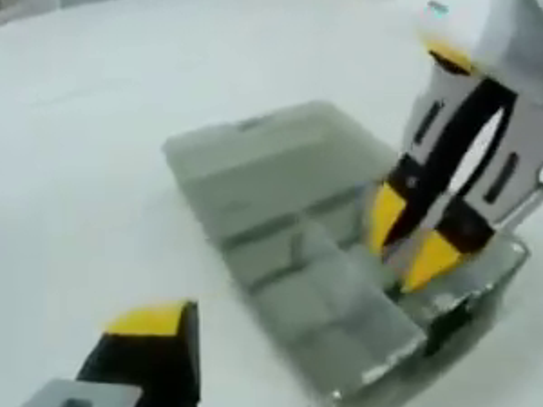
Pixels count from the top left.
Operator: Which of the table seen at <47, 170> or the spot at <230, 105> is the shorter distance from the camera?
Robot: The table seen at <47, 170> is nearer.
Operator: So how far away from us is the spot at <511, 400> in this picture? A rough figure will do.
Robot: The camera is 7 inches from the spot at <511, 400>.
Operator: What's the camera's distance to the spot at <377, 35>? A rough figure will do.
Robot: 27 inches.
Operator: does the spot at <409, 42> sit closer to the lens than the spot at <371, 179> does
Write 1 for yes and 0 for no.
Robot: 0
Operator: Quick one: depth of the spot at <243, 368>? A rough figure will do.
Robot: Close to 8 inches.
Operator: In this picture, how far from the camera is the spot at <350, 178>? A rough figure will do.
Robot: Roughly 11 inches.
